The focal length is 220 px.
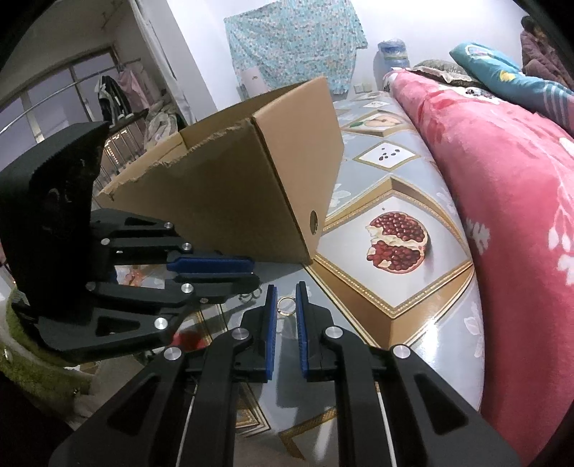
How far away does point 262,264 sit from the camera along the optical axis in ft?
0.617

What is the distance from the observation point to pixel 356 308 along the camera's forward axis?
129mm

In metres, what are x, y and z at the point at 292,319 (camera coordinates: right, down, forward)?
(0.005, 0.054, 0.140)

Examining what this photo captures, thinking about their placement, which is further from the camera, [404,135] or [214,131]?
[214,131]

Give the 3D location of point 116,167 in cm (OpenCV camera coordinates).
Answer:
(-204.2, -84.5, 199.6)

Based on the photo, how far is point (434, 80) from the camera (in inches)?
16.29

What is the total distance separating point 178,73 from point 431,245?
7.288 ft

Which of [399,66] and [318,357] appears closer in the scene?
[318,357]

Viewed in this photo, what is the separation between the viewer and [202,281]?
5.03 inches

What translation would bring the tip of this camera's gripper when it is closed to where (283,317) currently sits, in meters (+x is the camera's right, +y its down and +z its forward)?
(-0.002, 0.017, 0.014)

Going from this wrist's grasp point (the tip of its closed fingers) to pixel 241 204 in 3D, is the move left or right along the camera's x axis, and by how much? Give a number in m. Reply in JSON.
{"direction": "left", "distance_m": 0.030}

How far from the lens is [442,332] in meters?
0.096

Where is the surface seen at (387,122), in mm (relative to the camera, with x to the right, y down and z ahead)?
(181, -203, 322)

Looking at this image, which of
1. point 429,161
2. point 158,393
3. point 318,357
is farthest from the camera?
point 429,161

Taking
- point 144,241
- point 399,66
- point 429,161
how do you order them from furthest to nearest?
point 399,66, point 429,161, point 144,241

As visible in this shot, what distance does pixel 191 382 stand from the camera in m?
0.063

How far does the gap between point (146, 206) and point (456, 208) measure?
1.124ft

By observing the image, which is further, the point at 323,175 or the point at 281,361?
the point at 323,175

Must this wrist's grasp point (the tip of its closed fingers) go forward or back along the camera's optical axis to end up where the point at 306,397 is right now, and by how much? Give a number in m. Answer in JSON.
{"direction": "back", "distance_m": 0.030}

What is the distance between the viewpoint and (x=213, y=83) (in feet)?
5.092

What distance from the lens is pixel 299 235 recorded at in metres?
0.150

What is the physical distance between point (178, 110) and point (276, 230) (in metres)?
2.224

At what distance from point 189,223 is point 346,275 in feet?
0.444

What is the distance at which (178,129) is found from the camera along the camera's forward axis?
1818 millimetres

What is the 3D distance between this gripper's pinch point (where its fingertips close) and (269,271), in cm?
5.3

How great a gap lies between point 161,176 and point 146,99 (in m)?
2.654

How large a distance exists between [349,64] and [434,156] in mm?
1971
